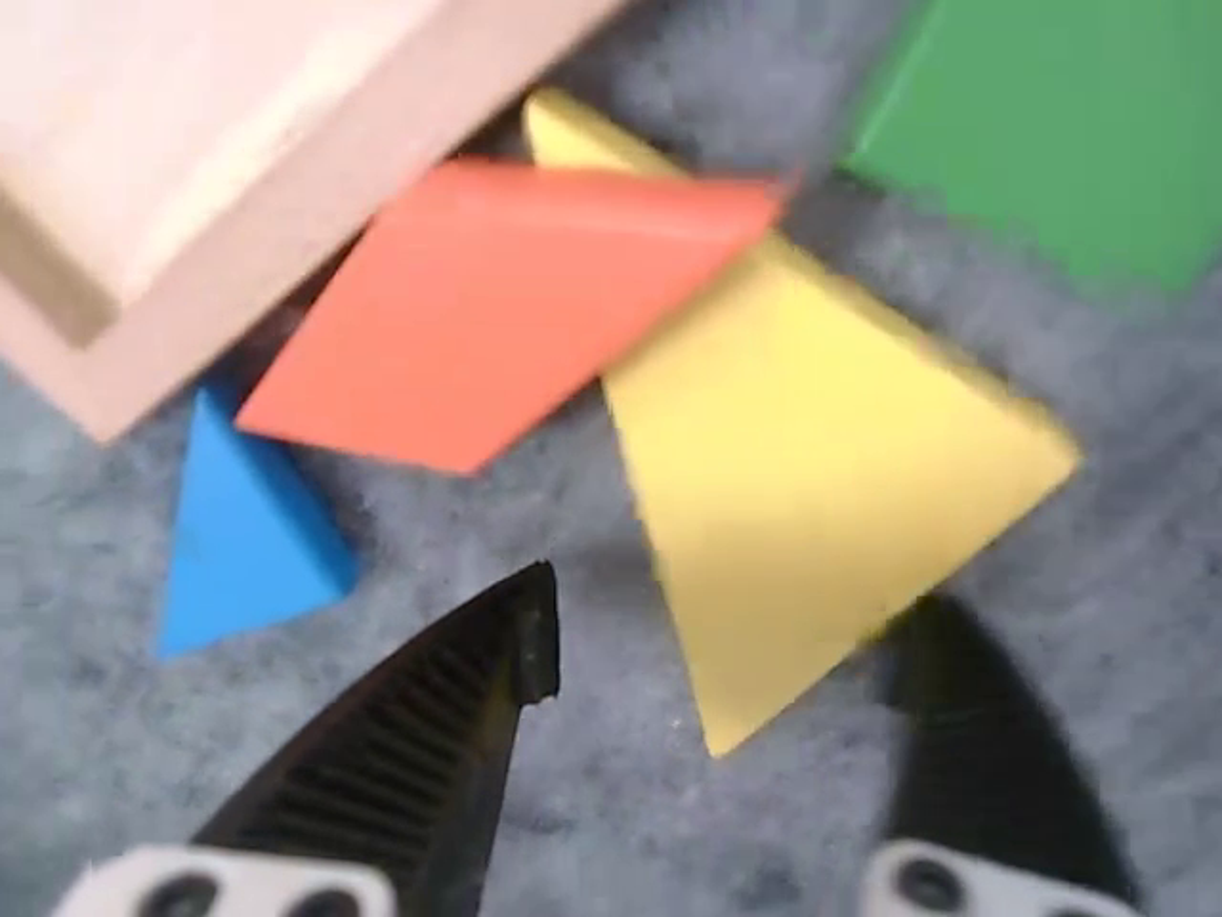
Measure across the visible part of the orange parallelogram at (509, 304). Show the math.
True span ≈ 2.7 cm
Edge pixels: (414, 185), (576, 388)
Span in the image = √((576 − 414)² + (388 − 185)²) = 260 px
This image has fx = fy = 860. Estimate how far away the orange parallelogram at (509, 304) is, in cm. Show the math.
Distance = focal length × true span / span in the image = 860 × 2.7 / 260 = 8.9 cm
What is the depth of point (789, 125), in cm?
9.3
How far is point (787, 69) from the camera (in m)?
0.090
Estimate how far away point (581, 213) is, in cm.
8.5
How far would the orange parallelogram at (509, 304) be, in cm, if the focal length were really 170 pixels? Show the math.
Distance = focal length × true span / span in the image = 170 × 2.7 / 260 = 1.8 cm
